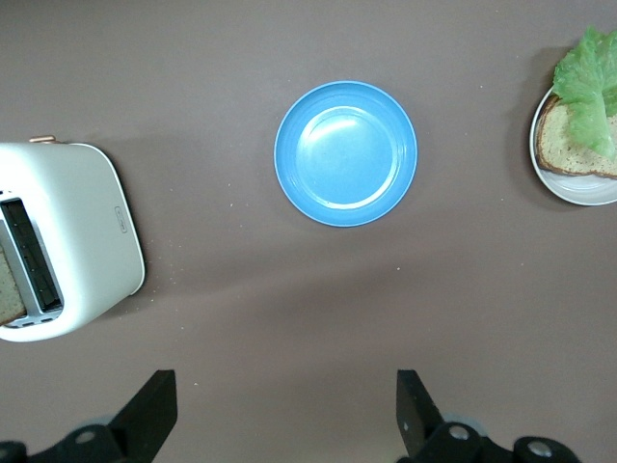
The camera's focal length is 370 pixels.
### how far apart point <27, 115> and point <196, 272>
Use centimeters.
My estimate is 32.5 centimeters.

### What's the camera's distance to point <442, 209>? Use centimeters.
Roughly 55.7 centimeters.

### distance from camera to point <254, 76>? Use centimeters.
That's 51.9 centimeters.

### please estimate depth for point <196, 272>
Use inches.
Somewhere near 22.7 inches.

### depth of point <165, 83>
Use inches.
Approximately 20.5 inches.

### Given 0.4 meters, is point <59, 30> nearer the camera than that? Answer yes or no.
No

